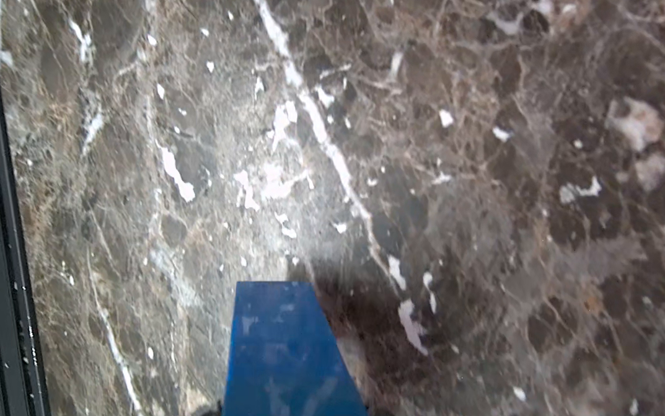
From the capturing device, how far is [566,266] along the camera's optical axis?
0.16 metres

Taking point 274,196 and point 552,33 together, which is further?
point 274,196

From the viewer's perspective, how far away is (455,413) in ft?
0.58

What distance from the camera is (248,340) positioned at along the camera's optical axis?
12.5cm

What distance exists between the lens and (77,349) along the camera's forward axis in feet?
0.82

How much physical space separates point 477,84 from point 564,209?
52mm

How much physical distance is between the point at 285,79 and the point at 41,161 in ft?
0.58

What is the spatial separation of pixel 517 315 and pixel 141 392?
202 millimetres

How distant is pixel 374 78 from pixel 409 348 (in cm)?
10.5

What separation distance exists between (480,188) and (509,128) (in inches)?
0.90

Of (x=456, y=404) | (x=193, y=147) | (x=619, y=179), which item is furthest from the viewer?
(x=193, y=147)

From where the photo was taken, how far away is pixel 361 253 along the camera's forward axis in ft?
0.60

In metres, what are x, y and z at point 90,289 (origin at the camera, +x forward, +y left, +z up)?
(0.242, 0.148, -0.046)

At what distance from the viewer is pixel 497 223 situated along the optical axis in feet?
0.54

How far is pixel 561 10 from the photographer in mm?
151

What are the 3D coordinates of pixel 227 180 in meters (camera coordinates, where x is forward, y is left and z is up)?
(0.202, 0.053, 0.013)

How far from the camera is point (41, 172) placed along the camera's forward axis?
9.80 inches

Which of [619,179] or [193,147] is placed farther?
[193,147]

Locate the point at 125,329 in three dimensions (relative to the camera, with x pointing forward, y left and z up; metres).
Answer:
(0.235, 0.122, -0.066)

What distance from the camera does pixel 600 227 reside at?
0.15 meters

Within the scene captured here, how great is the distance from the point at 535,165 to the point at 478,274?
43 mm

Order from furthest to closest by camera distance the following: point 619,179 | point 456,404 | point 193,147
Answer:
point 193,147 → point 456,404 → point 619,179

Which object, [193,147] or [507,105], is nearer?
[507,105]
